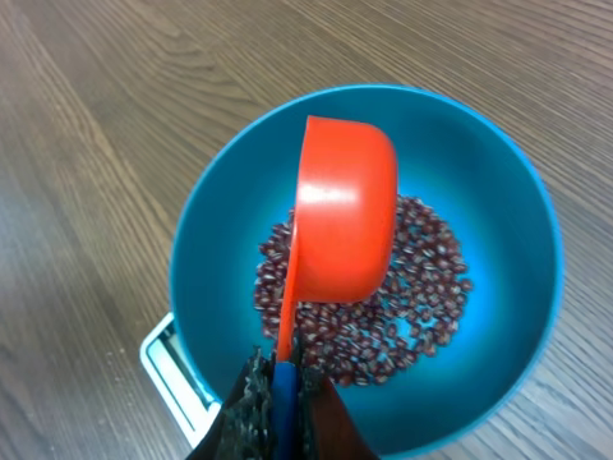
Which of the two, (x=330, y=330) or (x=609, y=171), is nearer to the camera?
(x=330, y=330)

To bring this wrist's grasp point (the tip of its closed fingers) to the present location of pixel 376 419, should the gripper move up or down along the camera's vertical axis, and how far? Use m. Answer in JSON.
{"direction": "down", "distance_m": 0.053}

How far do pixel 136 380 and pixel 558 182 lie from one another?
1.040 ft

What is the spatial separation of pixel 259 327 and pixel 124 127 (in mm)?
261

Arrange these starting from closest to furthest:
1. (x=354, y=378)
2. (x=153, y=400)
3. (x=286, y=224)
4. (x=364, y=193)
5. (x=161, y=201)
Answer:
(x=364, y=193)
(x=354, y=378)
(x=286, y=224)
(x=153, y=400)
(x=161, y=201)

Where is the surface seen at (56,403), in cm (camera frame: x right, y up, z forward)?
(-18.5, -12.8, 30.0)

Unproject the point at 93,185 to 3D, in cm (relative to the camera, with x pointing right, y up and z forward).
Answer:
(-19.3, 4.0, 37.0)

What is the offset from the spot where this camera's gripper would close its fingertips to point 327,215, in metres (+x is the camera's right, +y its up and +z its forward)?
(0.009, 0.038, 0.022)

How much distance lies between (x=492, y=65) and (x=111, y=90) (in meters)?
0.352

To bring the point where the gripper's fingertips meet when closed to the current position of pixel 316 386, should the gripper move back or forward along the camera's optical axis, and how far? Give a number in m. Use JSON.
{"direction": "back", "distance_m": 0.018}

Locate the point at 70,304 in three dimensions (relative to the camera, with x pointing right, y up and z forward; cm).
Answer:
(-19.1, -6.0, 32.9)

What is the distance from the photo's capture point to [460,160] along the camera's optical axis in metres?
0.208

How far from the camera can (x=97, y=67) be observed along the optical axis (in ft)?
1.415

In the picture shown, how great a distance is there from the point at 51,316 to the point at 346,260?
0.309 meters

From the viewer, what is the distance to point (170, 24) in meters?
0.426

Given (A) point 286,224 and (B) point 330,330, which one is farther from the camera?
(A) point 286,224

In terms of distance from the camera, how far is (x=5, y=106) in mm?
448

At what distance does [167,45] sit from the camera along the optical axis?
41.5 cm

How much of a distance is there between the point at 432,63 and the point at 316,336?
0.236m

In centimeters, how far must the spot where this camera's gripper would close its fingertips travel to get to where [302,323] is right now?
13.2

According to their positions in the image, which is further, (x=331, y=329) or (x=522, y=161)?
(x=331, y=329)

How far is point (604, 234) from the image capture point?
0.252 metres

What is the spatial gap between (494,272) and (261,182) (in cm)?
13.3

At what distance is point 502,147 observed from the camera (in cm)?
17.8

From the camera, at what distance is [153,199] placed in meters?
0.346

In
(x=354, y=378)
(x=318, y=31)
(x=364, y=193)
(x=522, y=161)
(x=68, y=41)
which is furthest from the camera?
(x=68, y=41)

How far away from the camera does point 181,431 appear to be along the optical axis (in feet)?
0.840
